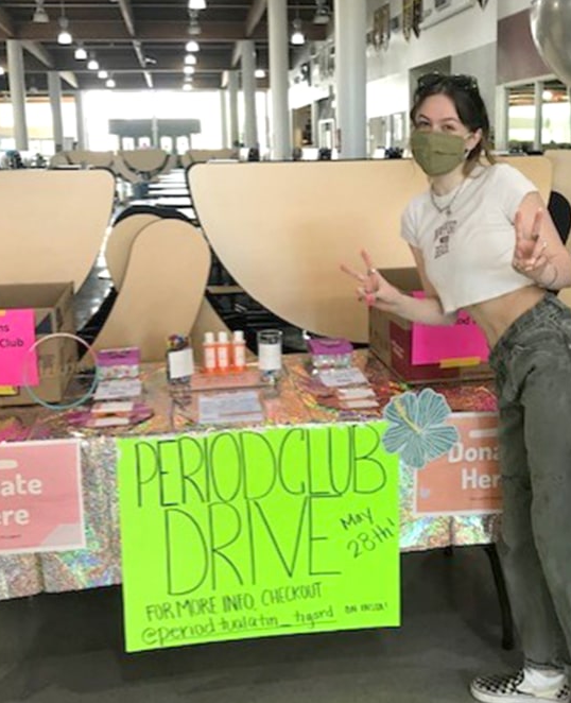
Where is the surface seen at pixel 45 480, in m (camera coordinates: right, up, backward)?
(-0.50, -0.27, -1.89)

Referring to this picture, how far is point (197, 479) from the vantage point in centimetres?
191

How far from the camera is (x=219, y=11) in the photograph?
1831cm

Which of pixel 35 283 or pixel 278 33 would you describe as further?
pixel 278 33

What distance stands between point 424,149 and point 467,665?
124 centimetres

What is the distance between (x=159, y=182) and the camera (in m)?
12.7

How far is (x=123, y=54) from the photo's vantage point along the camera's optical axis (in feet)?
83.8

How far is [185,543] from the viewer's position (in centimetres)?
193

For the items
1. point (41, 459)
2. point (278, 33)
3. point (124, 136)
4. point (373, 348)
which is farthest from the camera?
point (124, 136)

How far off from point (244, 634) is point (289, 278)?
1.24 meters

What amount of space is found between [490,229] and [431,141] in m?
0.22

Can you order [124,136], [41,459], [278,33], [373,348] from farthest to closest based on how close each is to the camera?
[124,136], [278,33], [373,348], [41,459]

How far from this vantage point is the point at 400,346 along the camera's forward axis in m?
2.29

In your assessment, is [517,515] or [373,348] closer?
[517,515]

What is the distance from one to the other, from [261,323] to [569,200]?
148cm

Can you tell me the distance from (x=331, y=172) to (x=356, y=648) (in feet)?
4.78

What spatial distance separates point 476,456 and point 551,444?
29cm

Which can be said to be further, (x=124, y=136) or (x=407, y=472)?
(x=124, y=136)

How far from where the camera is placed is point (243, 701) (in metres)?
2.08

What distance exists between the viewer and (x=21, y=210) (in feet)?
9.10

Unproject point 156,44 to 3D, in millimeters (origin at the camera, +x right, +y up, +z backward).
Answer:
(-3246, 7753, -22672)

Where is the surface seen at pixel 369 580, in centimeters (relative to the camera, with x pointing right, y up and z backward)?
(19, -51, -201)

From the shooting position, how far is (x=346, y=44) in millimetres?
7862
